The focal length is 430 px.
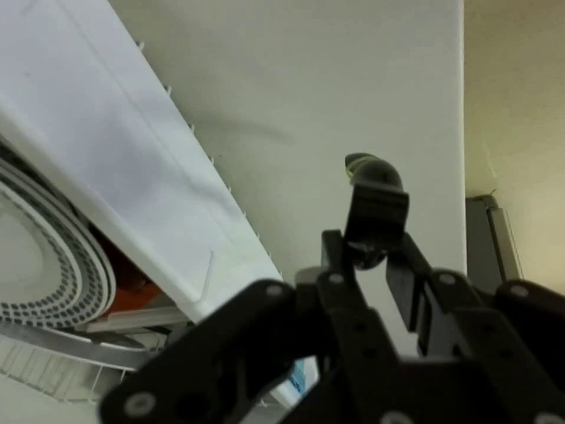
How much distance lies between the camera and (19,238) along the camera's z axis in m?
0.34

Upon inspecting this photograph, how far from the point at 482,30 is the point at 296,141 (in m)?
0.97

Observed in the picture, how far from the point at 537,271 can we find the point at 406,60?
6.107 ft

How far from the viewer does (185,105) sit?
1.052 feet

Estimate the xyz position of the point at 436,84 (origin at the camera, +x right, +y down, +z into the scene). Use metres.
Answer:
(0.101, -0.083, 0.282)

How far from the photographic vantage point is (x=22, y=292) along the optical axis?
41.2cm

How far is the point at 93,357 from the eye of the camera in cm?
48.5

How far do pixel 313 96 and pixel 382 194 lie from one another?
0.17 m

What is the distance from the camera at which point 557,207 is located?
1.51 metres

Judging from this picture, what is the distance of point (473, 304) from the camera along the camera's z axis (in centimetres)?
11.5

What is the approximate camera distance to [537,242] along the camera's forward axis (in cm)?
166.9

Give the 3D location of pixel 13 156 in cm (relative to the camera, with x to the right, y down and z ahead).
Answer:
(-18.7, -3.8, 30.2)

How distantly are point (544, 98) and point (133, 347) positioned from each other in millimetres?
1227

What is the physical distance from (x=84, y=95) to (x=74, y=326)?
319 mm

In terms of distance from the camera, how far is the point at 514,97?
1207 mm

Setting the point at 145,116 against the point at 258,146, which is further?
the point at 258,146

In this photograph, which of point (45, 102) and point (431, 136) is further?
point (431, 136)

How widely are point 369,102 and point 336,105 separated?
22mm

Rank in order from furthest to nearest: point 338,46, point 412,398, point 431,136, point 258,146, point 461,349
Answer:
point 258,146, point 431,136, point 338,46, point 461,349, point 412,398

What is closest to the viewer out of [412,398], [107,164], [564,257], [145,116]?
[412,398]

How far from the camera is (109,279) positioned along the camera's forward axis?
1.209 ft

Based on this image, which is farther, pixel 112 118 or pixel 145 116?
pixel 145 116

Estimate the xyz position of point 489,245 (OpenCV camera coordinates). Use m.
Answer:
(0.678, 0.111, 1.406)
